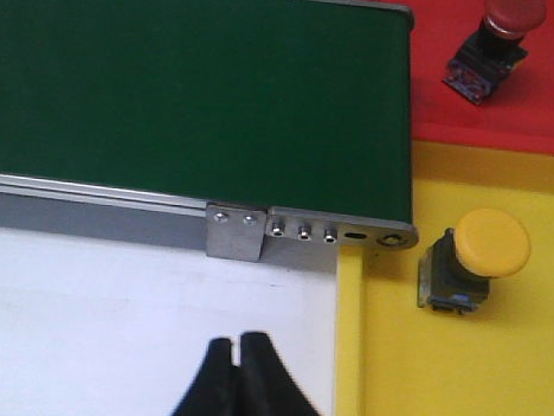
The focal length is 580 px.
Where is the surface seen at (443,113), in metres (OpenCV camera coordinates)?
(0.119, -0.068, 0.435)

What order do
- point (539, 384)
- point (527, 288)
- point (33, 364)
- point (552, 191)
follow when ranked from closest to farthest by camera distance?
point (33, 364)
point (539, 384)
point (527, 288)
point (552, 191)

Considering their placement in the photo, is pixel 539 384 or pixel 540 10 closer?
pixel 539 384

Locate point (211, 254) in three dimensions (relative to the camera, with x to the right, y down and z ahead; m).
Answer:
(-0.041, 0.029, 0.363)

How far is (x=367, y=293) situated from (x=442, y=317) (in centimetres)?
4.6

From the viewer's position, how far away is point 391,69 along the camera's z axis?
14.22 inches

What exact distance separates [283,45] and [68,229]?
178mm

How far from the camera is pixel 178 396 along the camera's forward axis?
12.81 inches

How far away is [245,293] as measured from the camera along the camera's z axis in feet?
1.178

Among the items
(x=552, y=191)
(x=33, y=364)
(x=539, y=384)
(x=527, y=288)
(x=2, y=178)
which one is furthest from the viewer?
(x=552, y=191)

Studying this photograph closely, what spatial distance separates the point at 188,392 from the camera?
8.7cm

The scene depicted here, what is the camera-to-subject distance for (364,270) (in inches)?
13.96

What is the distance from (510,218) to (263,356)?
24.5 cm

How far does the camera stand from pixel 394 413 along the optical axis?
33.3 centimetres

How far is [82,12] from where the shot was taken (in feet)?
1.169

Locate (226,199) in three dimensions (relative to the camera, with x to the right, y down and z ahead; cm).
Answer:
(-2.7, -0.4, 31.0)

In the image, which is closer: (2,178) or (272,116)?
(2,178)

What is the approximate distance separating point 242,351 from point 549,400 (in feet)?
0.989

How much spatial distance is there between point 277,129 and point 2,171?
0.151m

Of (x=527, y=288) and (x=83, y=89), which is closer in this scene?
(x=83, y=89)

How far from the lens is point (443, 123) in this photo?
1.411 ft

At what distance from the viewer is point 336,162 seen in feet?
1.072

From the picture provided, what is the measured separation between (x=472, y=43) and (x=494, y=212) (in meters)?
0.151
